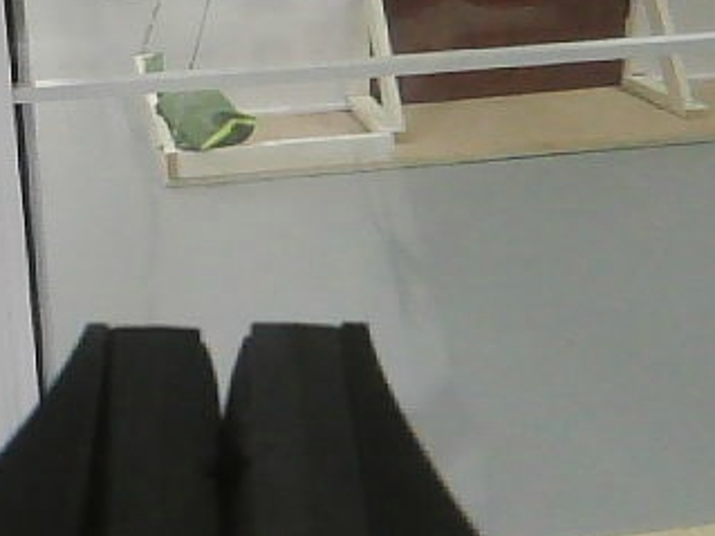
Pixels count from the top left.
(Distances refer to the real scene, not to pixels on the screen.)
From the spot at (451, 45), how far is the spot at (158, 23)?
approx. 18.2 cm
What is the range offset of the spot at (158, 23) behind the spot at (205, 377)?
approx. 53.6 cm
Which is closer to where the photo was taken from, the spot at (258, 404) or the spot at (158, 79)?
the spot at (258, 404)
